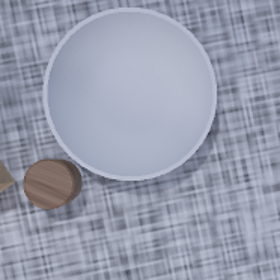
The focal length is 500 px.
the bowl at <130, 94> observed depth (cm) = 38.5
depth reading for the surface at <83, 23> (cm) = 35.9
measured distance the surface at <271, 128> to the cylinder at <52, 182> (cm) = 17.0
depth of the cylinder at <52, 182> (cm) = 35.6
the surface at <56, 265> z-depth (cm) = 38.8
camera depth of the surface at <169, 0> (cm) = 38.9
